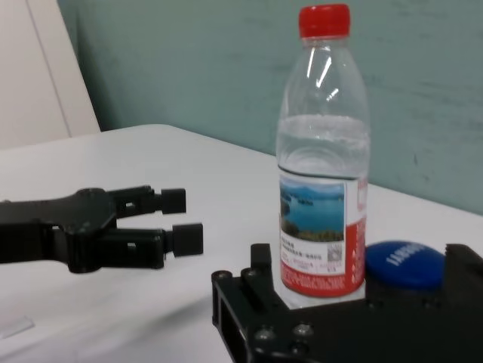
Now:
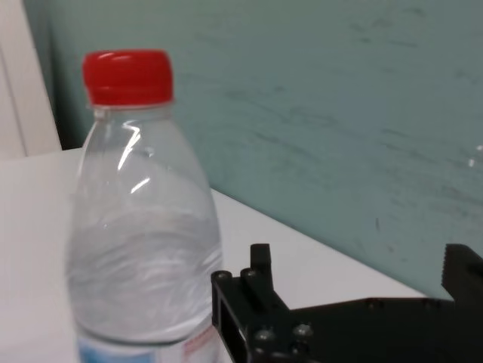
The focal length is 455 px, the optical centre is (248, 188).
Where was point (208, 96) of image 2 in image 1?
[256, 70]
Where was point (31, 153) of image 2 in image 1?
[74, 134]
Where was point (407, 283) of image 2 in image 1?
[441, 202]
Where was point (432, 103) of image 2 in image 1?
[462, 58]
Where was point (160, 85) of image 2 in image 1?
[344, 24]
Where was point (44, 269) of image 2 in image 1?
hidden
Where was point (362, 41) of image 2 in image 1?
[403, 14]
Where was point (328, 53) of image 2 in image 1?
[373, 25]
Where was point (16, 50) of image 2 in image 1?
[55, 42]
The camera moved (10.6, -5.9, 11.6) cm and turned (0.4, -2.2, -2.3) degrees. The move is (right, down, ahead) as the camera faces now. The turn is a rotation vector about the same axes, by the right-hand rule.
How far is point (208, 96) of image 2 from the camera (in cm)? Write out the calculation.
In image 1: (256, 70)
Lens distortion: small
Without the rotation = (256, 70) rotated by (-0.4, 2.2, 2.3) degrees = (278, 74)
Disparity in x = 278 − 208 = 70 px
Pixels from centre = 278 − 248 = 30 px
Depth = (focal length × move right − pixels from centre × move ahead) / disparity = (455 × 10.6 − 30 × 11.6) / 70 = (4823 − 348) / 70 = 4475 / 70 = 63.9 cm
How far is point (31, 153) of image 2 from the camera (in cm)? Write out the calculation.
In image 1: (74, 134)
Lens distortion: small
Without the rotation = (74, 134) rotated by (-0.4, 2.2, 2.3) degrees = (96, 131)
Disparity in x = 96 − 31 = 65 px
Pixels from centre = 96 − 248 = -152 px
Depth = (focal length × move right − pixels from centre × move ahead) / disparity = (455 × 10.6 − (-152) × 11.6) / 65 = (4823 − (-1763.2)) / 65 = 6586.2 / 65 = 101.3 cm
